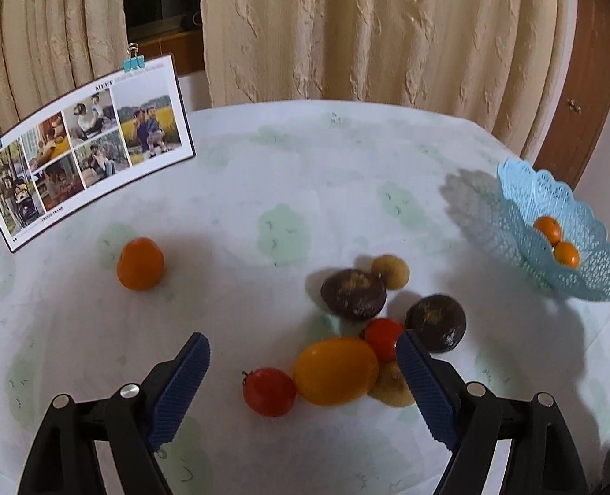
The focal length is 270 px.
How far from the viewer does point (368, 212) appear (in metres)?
0.244

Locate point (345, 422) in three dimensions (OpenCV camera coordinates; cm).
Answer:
(2.2, 9.6, 12.5)

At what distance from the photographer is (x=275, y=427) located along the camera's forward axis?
0.122 m

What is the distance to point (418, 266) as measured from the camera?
0.203 meters

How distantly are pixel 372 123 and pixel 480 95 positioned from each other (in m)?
0.607

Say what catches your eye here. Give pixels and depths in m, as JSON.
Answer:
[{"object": "lone orange", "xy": [140, 264], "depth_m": 0.162}, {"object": "yellow-orange fruit", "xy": [335, 378], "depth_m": 0.116}, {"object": "table", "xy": [260, 168], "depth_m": 0.289}, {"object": "standing photo card", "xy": [84, 146], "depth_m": 0.220}, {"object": "blue lattice basket", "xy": [520, 195], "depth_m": 0.264}]

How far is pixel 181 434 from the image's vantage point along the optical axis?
0.113 metres

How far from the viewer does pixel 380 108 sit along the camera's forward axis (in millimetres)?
419

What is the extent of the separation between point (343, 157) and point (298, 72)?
1.044ft

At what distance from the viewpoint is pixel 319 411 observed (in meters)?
0.130

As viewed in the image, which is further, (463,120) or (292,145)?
(463,120)

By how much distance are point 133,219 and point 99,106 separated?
0.151 metres

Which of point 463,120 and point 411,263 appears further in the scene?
point 463,120

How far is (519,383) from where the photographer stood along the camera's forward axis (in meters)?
0.131

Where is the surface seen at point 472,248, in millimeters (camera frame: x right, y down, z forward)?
(156, -1, 219)

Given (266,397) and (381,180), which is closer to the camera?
(266,397)

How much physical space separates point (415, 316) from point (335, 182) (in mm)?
169

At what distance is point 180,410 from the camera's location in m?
0.072
